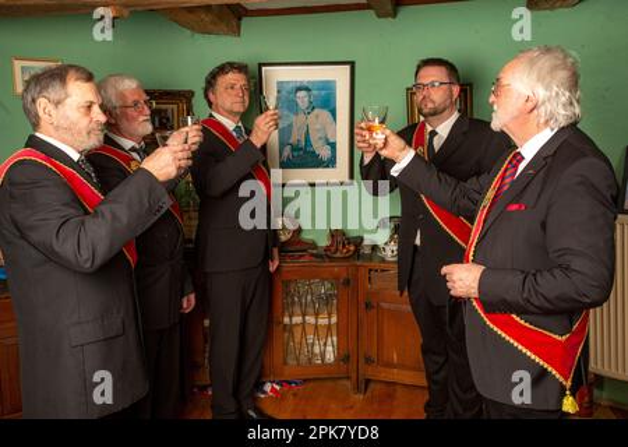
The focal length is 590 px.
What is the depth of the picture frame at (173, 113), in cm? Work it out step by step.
Endpoints: (145, 92), (194, 92)
Real span ≈ 27.2 cm
Span in the image = 194 − 145 = 49 px
Depth = focal length × real span ÷ span in the image = 590 × 27.2 ÷ 49 = 327.5 cm
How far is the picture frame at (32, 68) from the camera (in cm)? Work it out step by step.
Endpoints: (11, 63), (60, 63)
Real span ≈ 25.8 cm
Span in the image = 60 − 11 = 49 px
Depth = focal length × real span ÷ span in the image = 590 × 25.8 ÷ 49 = 310.7 cm
